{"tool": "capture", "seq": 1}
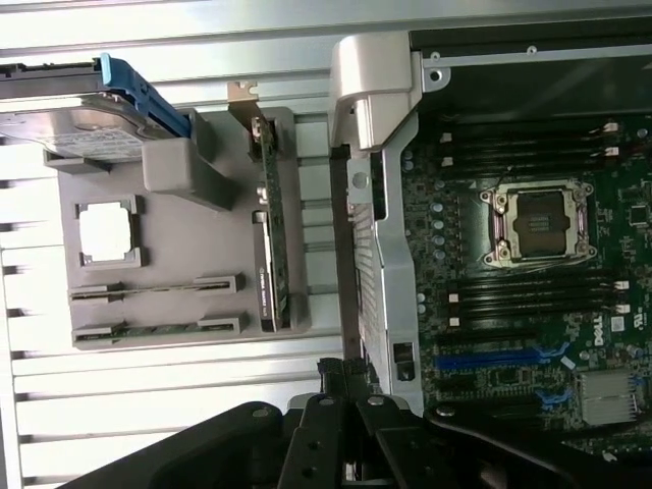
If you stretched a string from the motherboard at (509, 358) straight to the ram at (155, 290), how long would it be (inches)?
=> around 12.7 inches
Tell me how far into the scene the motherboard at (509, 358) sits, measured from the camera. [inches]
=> around 14.0 inches
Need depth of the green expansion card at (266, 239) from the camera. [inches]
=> around 11.4 inches
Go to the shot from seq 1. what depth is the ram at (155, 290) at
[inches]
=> around 14.2 inches
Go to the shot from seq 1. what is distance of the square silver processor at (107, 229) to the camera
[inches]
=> around 13.7 inches
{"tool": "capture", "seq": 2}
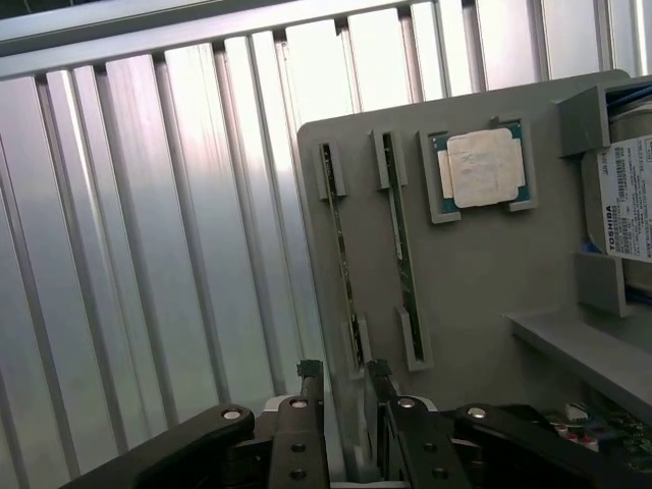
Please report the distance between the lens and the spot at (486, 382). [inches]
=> around 10.3 inches
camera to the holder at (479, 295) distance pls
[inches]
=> around 10.1 inches
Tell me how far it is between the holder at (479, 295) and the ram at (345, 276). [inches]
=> around 3.4 inches
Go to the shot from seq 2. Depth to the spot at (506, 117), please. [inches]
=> around 9.3 inches
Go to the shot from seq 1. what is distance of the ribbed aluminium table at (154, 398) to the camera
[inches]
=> around 14.8 inches
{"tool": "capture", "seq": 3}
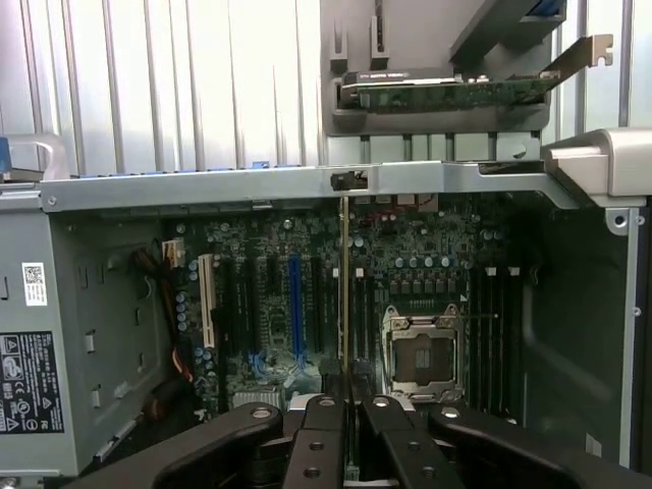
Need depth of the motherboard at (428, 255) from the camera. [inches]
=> around 14.5 inches
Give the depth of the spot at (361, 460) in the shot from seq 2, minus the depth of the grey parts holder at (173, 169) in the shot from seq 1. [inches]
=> 2.0 inches
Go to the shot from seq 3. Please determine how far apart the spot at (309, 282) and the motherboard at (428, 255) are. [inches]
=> around 4.4 inches
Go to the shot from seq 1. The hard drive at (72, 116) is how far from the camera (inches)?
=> around 9.2 inches
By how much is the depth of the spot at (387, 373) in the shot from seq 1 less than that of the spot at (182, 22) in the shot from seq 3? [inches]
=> 6.6 inches
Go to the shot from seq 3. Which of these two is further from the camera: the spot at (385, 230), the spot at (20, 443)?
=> the spot at (385, 230)
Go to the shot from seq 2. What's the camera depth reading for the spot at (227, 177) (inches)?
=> around 10.5 inches
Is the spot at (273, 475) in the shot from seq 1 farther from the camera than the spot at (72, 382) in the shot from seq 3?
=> no
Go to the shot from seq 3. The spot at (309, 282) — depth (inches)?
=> around 14.7 inches
